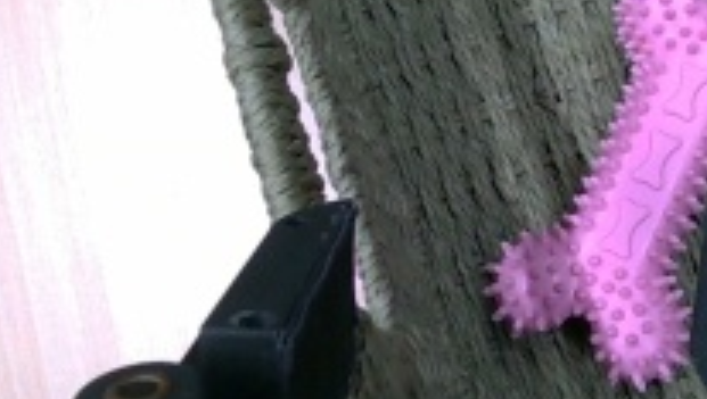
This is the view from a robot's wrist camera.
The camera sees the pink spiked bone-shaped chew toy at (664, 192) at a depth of 190 mm.
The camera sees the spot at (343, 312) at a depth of 91 mm.
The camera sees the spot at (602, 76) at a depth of 227 mm.
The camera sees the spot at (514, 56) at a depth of 235 mm.
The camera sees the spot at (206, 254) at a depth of 264 mm.
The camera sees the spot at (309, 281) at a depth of 82 mm.
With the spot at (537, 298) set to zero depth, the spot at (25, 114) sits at 100 mm.
